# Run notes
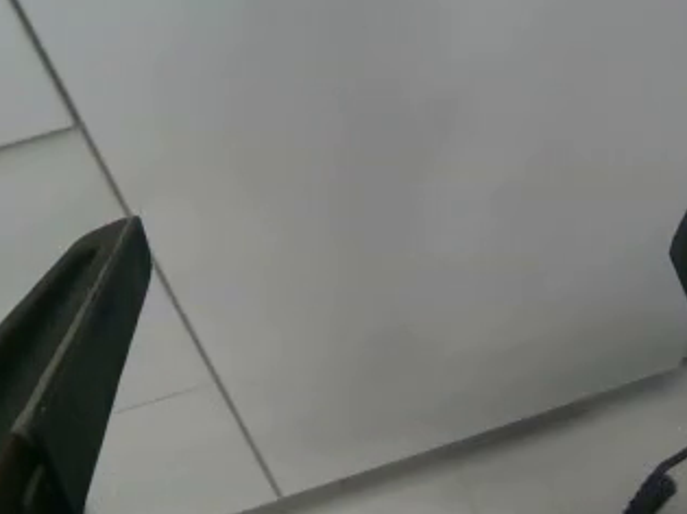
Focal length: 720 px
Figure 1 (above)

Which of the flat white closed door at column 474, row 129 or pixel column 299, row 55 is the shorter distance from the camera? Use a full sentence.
Measured from the camera, the closer of the flat white closed door at column 474, row 129 and pixel column 299, row 55 is pixel column 299, row 55.
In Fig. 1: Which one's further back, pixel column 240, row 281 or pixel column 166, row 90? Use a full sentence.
Of the two, pixel column 240, row 281 and pixel column 166, row 90, the farther is pixel column 240, row 281.
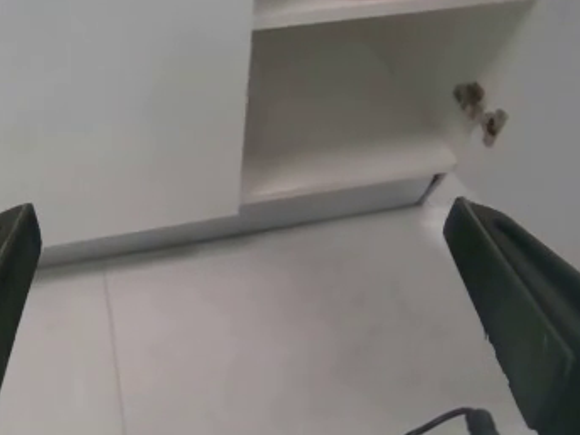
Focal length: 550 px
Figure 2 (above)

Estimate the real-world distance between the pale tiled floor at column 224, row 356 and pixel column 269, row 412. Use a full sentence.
The pale tiled floor at column 224, row 356 and pixel column 269, row 412 are 10.4 cm apart.
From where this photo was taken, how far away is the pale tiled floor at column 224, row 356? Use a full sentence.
Looking through the camera, the pale tiled floor at column 224, row 356 is about 78.9 cm away.
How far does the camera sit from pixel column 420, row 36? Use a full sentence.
From the lens, pixel column 420, row 36 is about 98.3 cm away.
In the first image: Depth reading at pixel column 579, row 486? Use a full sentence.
The camera sees pixel column 579, row 486 at a depth of 70.4 cm.
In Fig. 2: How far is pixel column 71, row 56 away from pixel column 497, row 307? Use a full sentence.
Going straight from pixel column 71, row 56 to pixel column 497, row 307 covers 54.9 cm.
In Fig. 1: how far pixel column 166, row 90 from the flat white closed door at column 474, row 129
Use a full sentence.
As the crow flies, pixel column 166, row 90 to the flat white closed door at column 474, row 129 is 13.9 cm.
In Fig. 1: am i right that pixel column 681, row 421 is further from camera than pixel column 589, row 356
yes
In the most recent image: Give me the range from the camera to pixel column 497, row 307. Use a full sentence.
The distance from the camera to pixel column 497, row 307 is 11.5 cm.
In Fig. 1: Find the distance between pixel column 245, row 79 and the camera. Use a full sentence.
The depth of pixel column 245, row 79 is 27.0 cm.
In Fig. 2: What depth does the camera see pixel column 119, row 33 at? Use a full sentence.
Pixel column 119, row 33 sits 55.8 cm from the camera.
